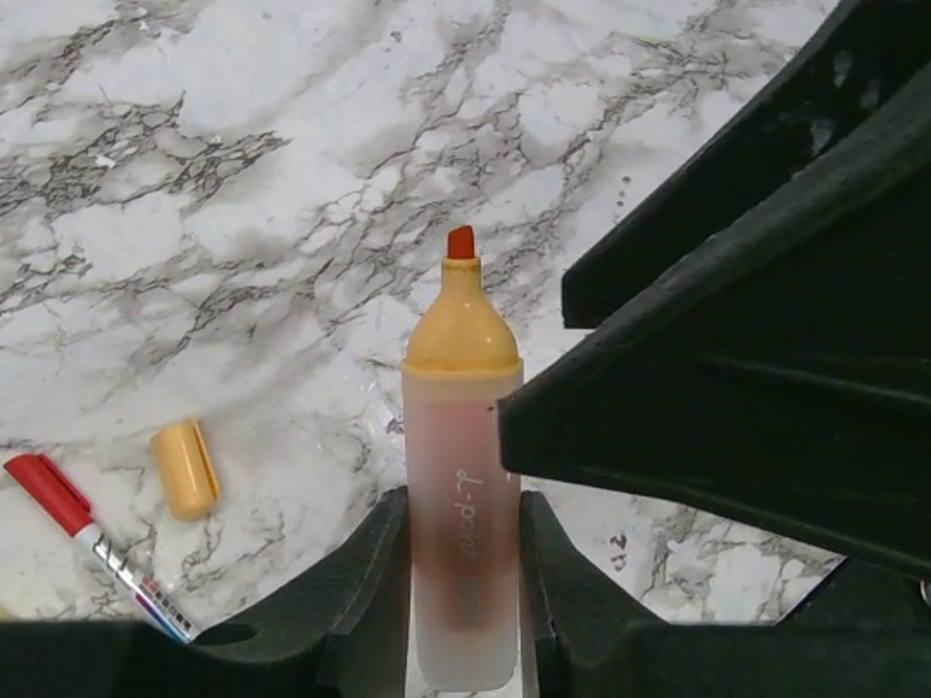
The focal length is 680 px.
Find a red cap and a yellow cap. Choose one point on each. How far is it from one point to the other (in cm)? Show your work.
Red cap: pixel (35, 473), depth ~ 28.4 cm
Yellow cap: pixel (192, 490), depth ~ 29.2 cm
Gap in the image plane ~ 6.4 cm
Depth gap = 29.2 - 28.4 = 0.8 cm
Distance = sqrt(gap in the image plane**2 + depth gap**2) = sqrt(6.4**2 + 0.8**2) = 6.4 cm
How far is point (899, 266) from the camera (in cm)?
7.6
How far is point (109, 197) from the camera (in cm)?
33.2
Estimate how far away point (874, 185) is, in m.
0.07
